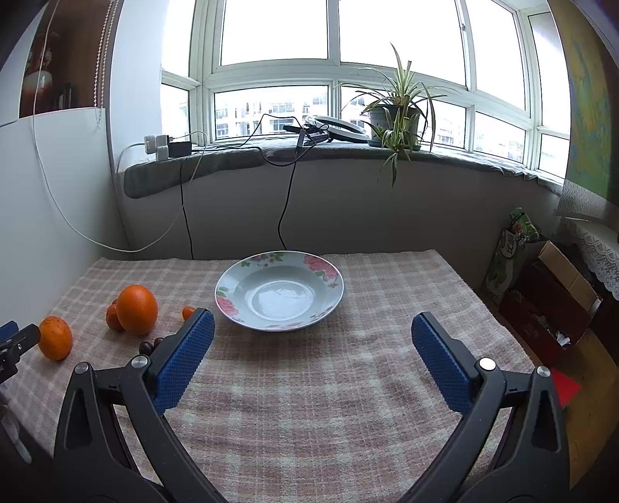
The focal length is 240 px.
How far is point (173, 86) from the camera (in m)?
0.785
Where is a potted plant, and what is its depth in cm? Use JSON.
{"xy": [400, 130], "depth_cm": 39.9}
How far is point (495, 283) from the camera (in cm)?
62.7
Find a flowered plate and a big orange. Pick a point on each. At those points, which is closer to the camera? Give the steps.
Flowered plate: pixel (274, 290), depth ≈ 35.3 cm
Big orange: pixel (136, 306), depth ≈ 24.0 cm
Depths: 24.0 < 35.3
Closer to the camera: big orange
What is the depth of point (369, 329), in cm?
28.7
